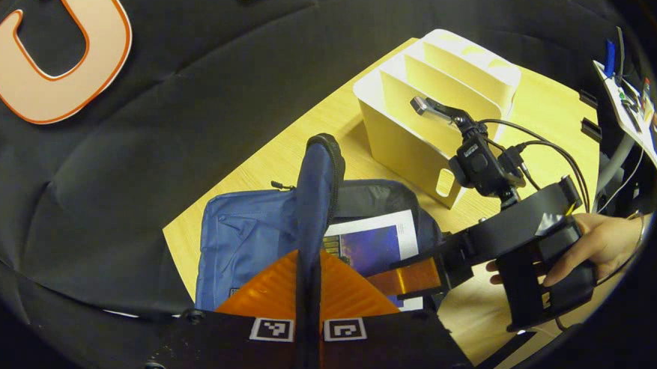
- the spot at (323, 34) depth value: 18.0 inches.
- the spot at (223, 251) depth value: 13.8 inches.
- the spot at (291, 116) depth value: 23.8 inches.
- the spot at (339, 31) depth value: 18.8 inches.
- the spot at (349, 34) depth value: 20.1 inches.
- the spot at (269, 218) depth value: 14.9 inches.
